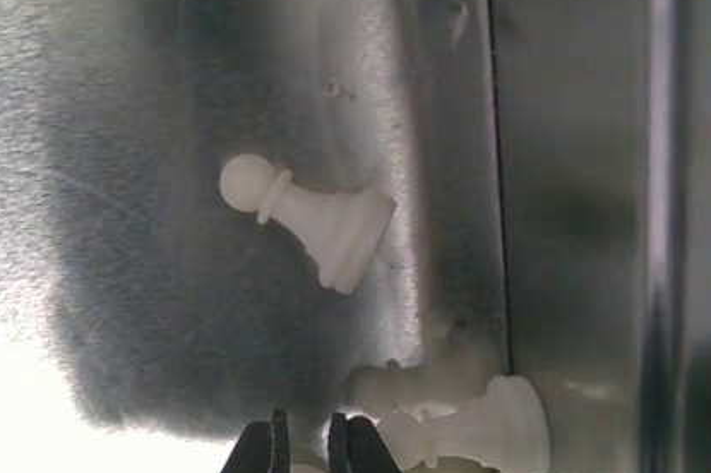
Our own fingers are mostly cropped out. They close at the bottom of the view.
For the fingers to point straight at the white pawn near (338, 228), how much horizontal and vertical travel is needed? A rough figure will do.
0 centimetres to the right, 3 centimetres up
